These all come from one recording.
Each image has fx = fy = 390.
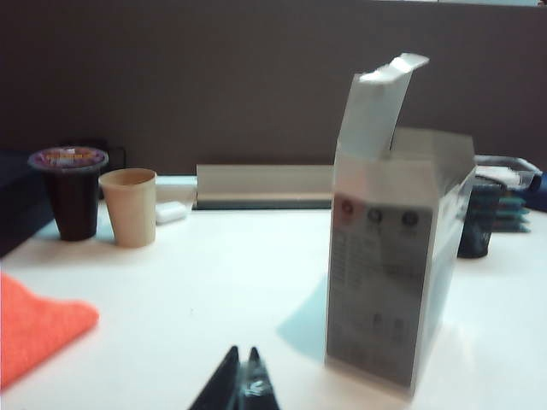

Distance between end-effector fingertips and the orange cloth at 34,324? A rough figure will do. Something like 14 inches.
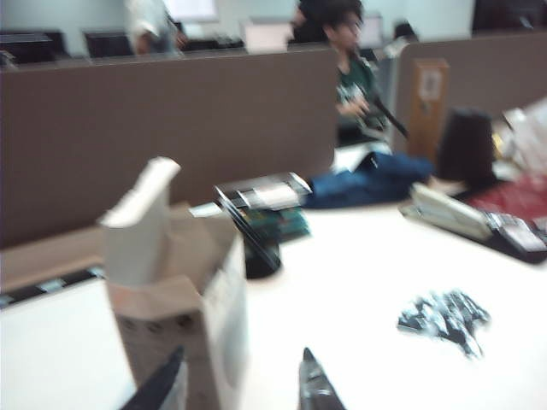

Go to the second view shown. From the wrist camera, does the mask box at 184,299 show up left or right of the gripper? My answer: left.
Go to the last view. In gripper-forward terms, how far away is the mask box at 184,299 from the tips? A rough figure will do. 6 inches from the fingertips.
